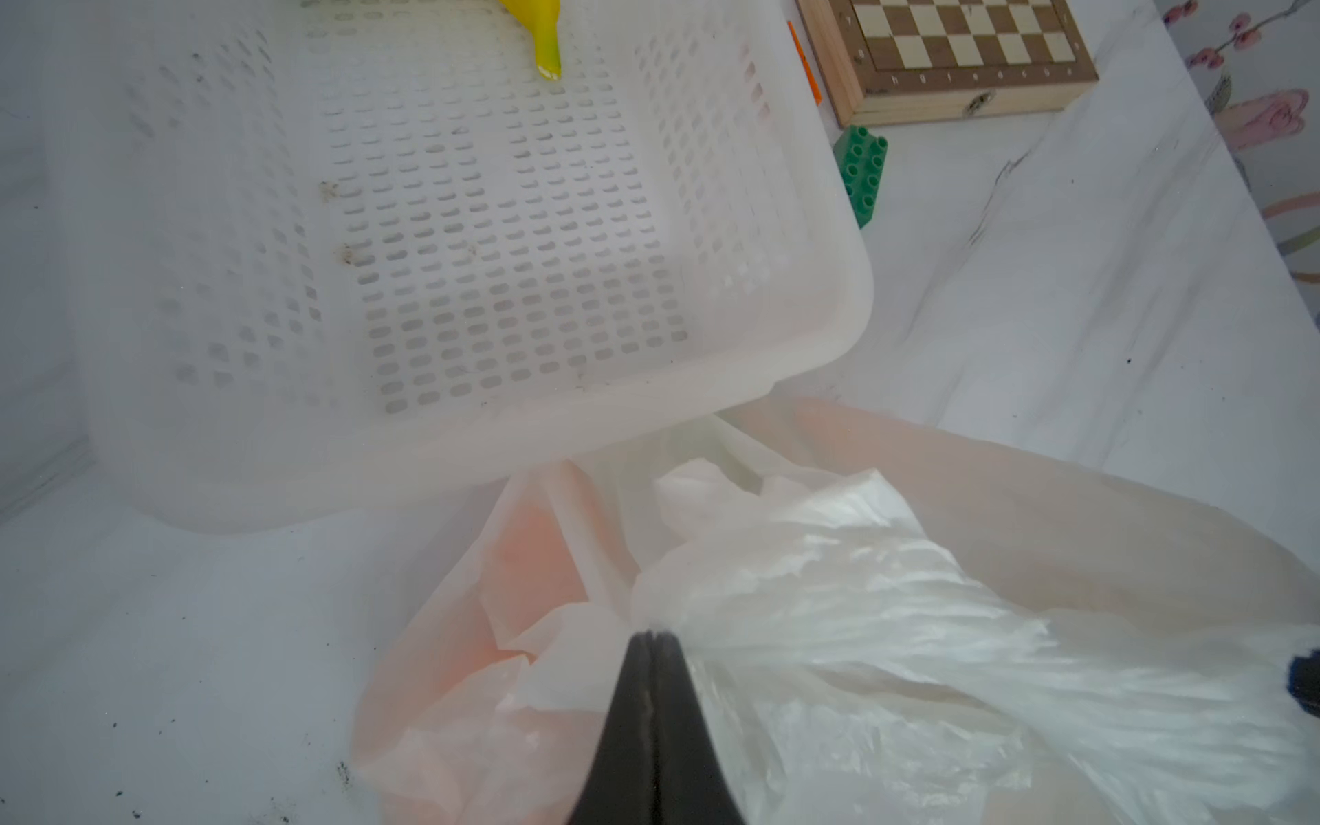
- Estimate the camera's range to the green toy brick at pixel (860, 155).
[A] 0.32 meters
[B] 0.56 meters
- [A]
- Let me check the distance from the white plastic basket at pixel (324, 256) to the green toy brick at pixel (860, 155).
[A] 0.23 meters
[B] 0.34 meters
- [B]
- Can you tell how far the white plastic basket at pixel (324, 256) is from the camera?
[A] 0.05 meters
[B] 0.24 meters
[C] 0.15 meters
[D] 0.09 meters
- [B]
